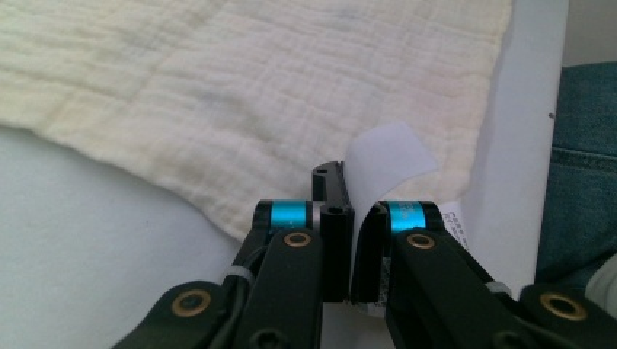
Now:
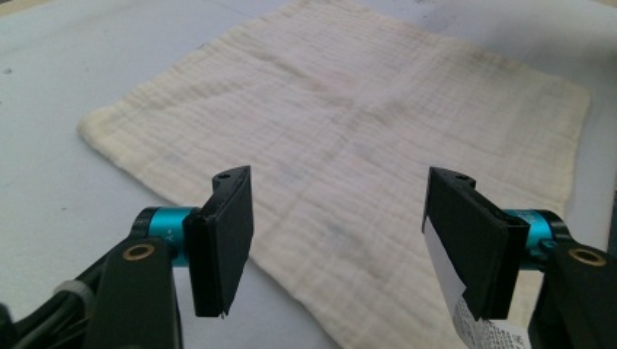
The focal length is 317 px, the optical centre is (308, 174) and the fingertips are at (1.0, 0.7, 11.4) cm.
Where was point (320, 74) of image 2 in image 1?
out of view
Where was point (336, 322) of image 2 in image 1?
[214, 201]
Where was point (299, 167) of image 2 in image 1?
[151, 35]
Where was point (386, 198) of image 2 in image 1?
[279, 54]
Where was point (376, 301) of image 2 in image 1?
[270, 169]
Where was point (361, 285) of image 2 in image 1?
[249, 153]
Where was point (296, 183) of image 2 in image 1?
[148, 56]
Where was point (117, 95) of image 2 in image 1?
out of view
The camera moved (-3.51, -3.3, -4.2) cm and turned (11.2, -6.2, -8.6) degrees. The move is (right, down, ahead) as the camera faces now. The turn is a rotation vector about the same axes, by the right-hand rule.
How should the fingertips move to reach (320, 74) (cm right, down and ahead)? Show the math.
Same point in image 1: out of view, so can't triangulate
Depth by eye ≈ 26.9 cm
Right of the camera = (x - centre x) × depth / focal length = (320 - 308) × 26.9 / 317 = 1.0 cm
Down from the camera = (y - centre y) × depth / focal length = (74 - 174) × 26.9 / 317 = -8.5 cm
Offset = (right, down, depth) - fingertips = (1.0, -8.5, 26.9) - (1.0, 0.7, 11.4) = (0.0, -9.2, 15.5) cm
Would closing now pinch that exact spot? no
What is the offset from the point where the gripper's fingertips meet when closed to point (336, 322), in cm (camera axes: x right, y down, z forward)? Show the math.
Same point in image 1: (214, 201)
Lens distortion: small
Without the rotation = (214, 201) rotated by (-11.2, 6.2, 8.6) degrees = (240, 251)
Shift in x = 240 - 336 = -96 px
Pixels from centre = 240 - 308 = -68 px
Depth = (focal length × move right - pixels from centre × move ahead) / shift = (317 × (-3.51) - (-68) × (-4.2)) / (-96) = (-1112.67 - 285.6) / (-96) = -1398.27 / (-96) = 14.6 cm
Right of the camera = (x - centre x) × depth / focal length = (336 - 308) × 14.6 / 317 = 1.3 cm
Down from the camera = (y - centre y) × depth / focal length = (322 - 174) × 14.6 / 317 = 6.8 cm
Offset = (right, down, depth) - fingertips = (1.3, 6.8, 14.6) - (1.0, 0.7, 11.4) = (0.3, 6.1, 3.2) cm
Would closing now pinch that exact spot? no
